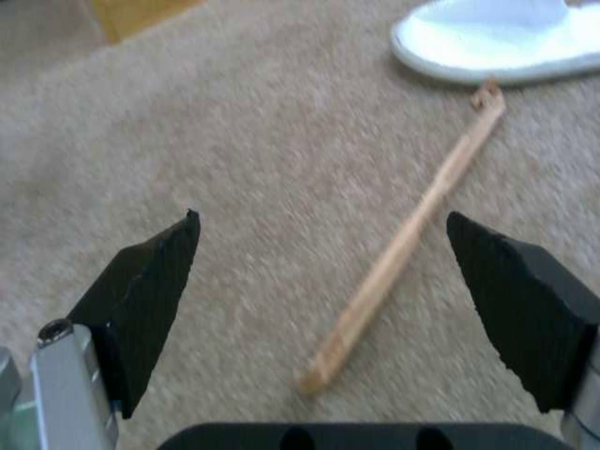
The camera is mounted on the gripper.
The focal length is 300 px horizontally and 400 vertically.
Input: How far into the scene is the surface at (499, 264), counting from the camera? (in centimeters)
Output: 9.3 cm
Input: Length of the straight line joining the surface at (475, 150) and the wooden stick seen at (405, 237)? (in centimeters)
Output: 9.2 cm
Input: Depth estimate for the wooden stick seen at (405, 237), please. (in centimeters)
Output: 19.3 cm
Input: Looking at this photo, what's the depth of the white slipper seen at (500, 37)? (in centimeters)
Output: 29.6 cm
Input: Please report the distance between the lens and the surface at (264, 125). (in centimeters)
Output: 31.3 cm
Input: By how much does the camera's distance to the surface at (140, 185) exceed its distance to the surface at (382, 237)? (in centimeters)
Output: 7.5 cm
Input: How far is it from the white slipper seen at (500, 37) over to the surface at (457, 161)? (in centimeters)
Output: 15.0 cm
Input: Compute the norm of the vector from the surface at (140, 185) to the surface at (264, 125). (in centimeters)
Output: 12.8 cm
